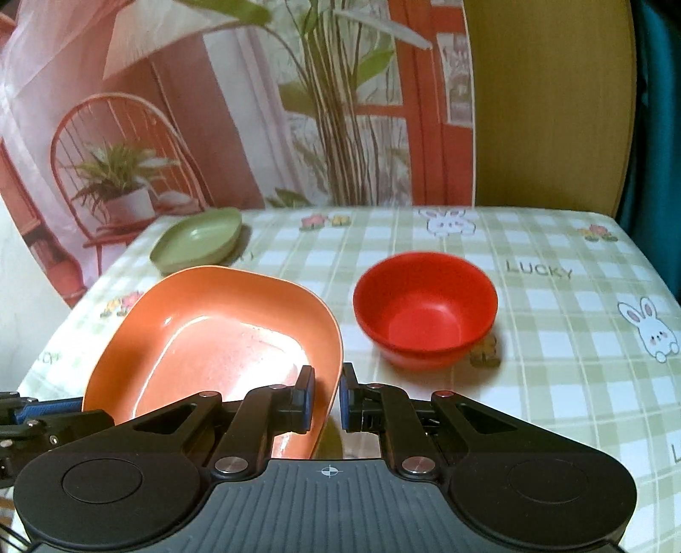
### Find an orange rounded-square plastic plate and give the pixel. If it isn't there, say not visible.
(213,340)

### Compare the depth of the point at (287,412) and the point at (450,116); which is closer to the camera?
the point at (287,412)

### Distance of the point at (279,25) from the lens?
approx. 343 millimeters

